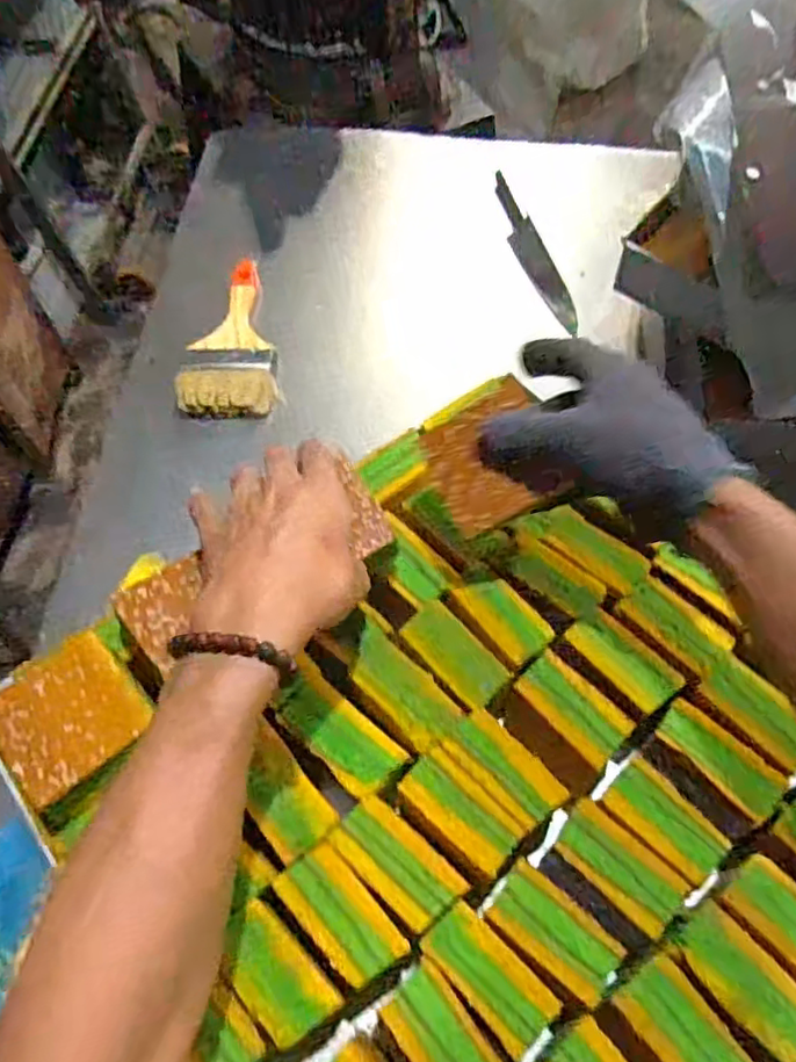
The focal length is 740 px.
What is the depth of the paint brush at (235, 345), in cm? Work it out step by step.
Edge pixels: (245, 258), (249, 418)
Actual size parallel to the image plane: about 17.1 cm
Size in pixels = sqrt((249 - 245)^2 + (418 - 258)^2) = 160 px
Depth = focal length * actual size / size in pixels = 740 * 17.1 / 160 = 79.1 cm
